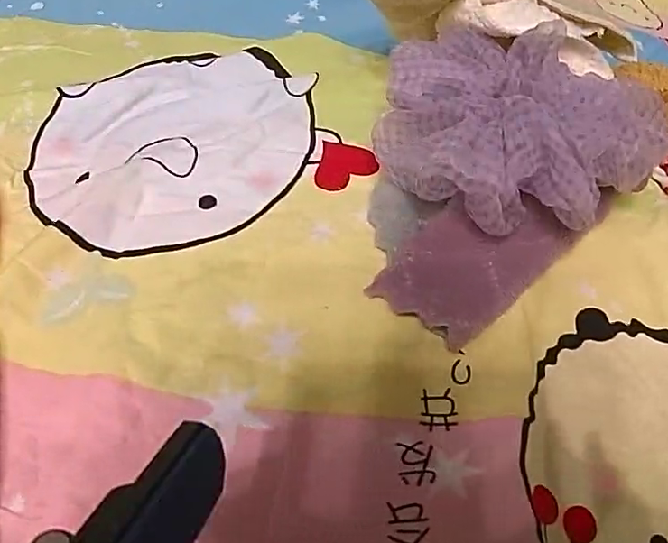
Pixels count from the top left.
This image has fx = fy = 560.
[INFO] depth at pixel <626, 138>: 7.7 in.
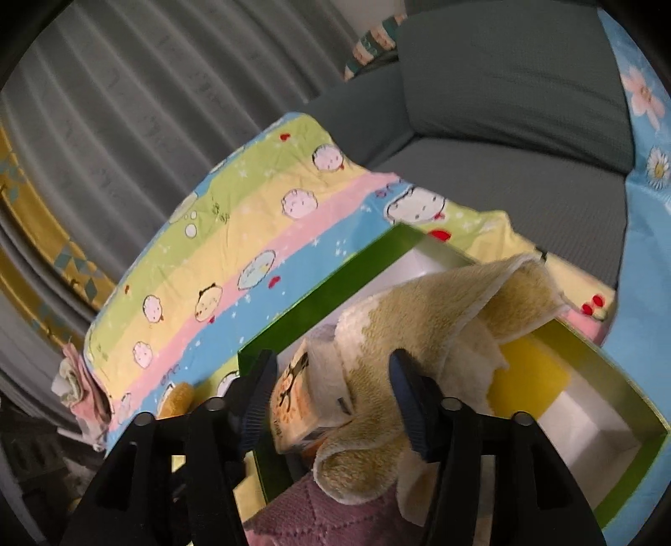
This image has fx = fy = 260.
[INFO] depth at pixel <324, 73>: 33.1 in.
